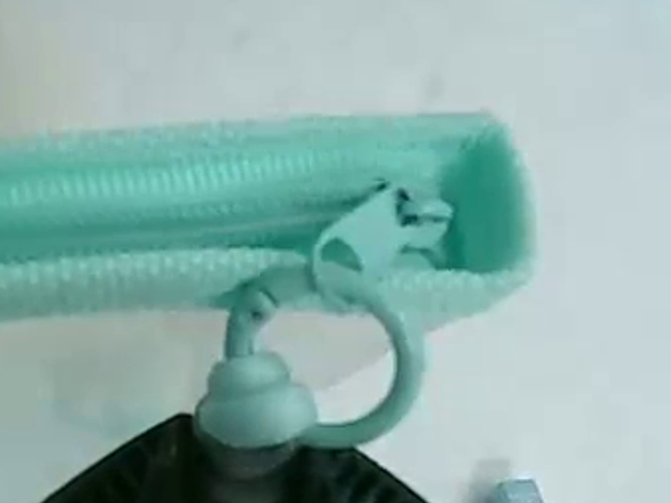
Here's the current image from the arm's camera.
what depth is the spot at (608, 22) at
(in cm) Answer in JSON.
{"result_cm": 42.9}
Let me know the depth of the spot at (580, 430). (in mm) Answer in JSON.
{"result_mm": 381}
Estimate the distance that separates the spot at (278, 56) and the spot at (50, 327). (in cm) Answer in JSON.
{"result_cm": 13.9}
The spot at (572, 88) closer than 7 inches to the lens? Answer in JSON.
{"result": false}
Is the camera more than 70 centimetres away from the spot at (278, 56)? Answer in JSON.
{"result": false}
